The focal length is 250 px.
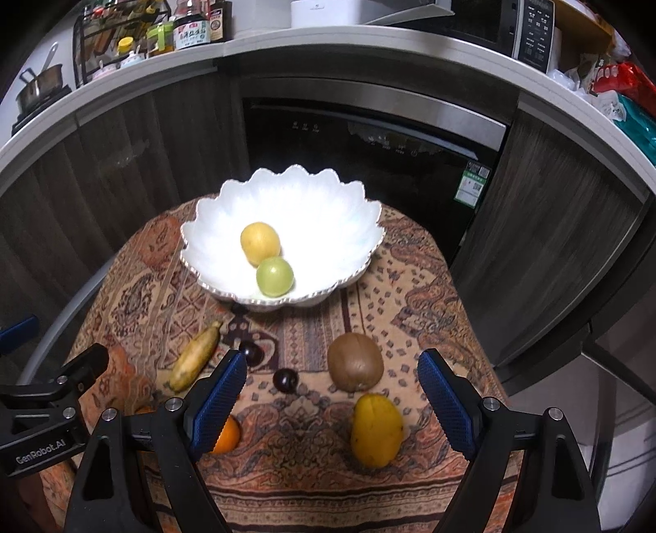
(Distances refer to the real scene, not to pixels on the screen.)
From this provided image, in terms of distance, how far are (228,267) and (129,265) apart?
218mm

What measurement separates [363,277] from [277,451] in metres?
0.250

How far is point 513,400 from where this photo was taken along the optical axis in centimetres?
53.1

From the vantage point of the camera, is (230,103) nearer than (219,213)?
No

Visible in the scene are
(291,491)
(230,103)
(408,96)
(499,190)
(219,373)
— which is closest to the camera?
(219,373)

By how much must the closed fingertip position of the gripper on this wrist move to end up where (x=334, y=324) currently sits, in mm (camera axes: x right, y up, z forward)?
(3, -15, 178)

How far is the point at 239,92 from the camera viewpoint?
477 mm

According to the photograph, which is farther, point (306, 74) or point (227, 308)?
point (306, 74)

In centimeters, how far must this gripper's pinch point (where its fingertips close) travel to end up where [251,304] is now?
14.1

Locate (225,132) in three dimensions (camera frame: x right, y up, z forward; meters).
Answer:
(-0.290, 0.412, 0.561)

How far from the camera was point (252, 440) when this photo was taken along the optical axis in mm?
212

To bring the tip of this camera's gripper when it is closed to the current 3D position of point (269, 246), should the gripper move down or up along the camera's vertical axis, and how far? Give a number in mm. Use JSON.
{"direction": "up", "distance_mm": 84}

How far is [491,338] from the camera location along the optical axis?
607mm

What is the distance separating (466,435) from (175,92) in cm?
68.7

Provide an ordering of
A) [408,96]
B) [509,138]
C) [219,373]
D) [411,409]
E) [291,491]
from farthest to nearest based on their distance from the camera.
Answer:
[408,96], [509,138], [411,409], [291,491], [219,373]

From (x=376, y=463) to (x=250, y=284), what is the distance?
26.3 cm

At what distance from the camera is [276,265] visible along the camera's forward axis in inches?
11.78

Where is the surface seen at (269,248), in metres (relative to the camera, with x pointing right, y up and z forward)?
(-0.081, 0.045, 0.325)

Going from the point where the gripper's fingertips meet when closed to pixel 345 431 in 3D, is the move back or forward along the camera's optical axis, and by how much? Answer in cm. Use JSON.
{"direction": "forward", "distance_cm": 9.5}

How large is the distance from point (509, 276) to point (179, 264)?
2.137 ft

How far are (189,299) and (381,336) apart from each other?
0.266 metres

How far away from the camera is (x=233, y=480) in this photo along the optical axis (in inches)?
7.07

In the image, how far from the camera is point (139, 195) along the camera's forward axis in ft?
1.418

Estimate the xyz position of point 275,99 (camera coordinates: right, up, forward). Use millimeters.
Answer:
(-129, 422, 462)

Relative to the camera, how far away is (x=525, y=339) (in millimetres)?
529

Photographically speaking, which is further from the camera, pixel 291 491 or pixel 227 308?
pixel 227 308

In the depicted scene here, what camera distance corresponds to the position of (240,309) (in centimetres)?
31.5
